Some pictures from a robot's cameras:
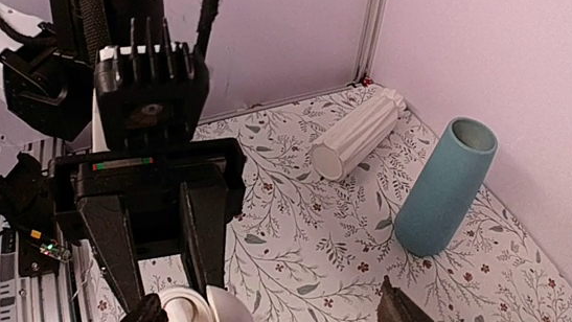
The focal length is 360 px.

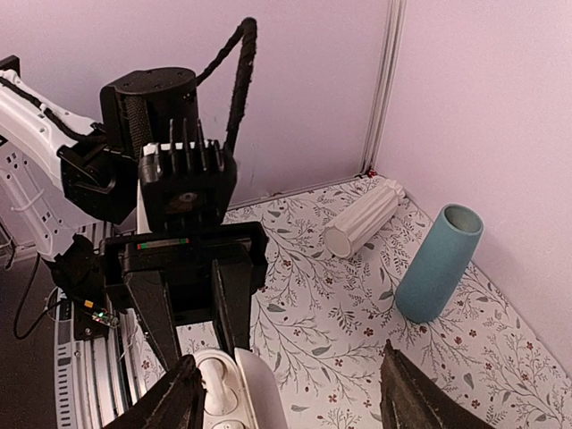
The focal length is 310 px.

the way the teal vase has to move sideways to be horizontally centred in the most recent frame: left.
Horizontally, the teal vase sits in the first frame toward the right.
